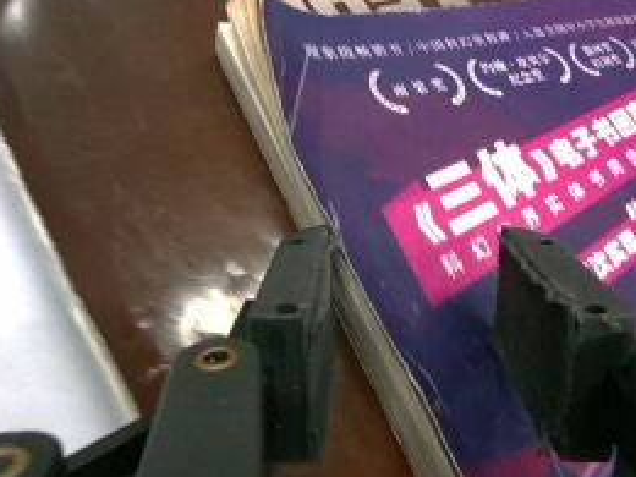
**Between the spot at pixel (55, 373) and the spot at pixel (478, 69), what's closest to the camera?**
the spot at pixel (55, 373)

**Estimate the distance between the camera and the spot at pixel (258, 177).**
11.7 centimetres

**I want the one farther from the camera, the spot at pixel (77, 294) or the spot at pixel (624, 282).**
the spot at pixel (624, 282)

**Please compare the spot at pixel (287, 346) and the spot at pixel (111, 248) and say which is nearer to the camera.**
the spot at pixel (287, 346)

